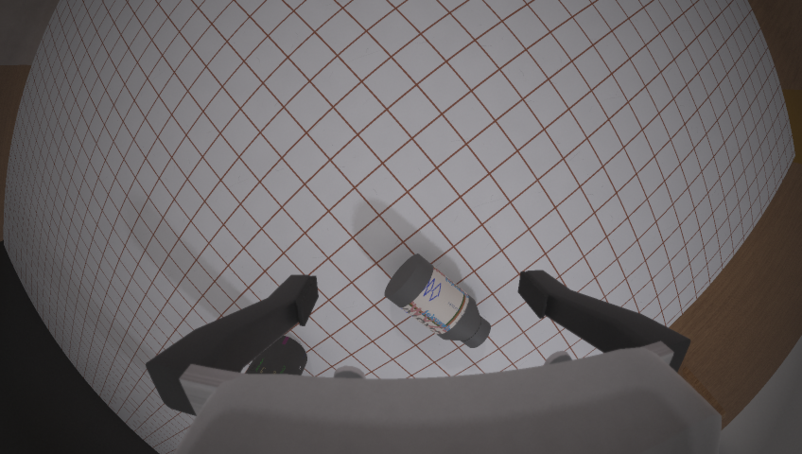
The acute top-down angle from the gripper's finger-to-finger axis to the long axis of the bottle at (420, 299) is 41°.
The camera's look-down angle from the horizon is 73°.
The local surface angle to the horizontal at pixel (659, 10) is 0°.
